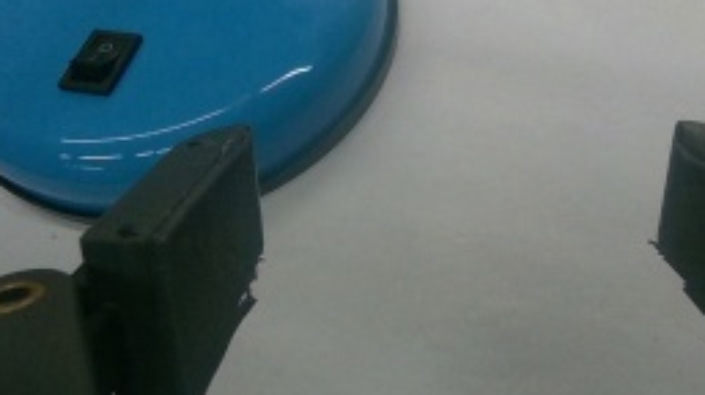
**Question:** Tell me the actual length of the black rocker switch. Reply in plain English.
**Answer:** The estimate for the length of the black rocker switch is 1.9 centimeters.

**Question:** How far from the camera would you say the black rocker switch is? Reply in plain English.
**Answer:** The picture puts the black rocker switch at a depth of 15.7 centimeters.

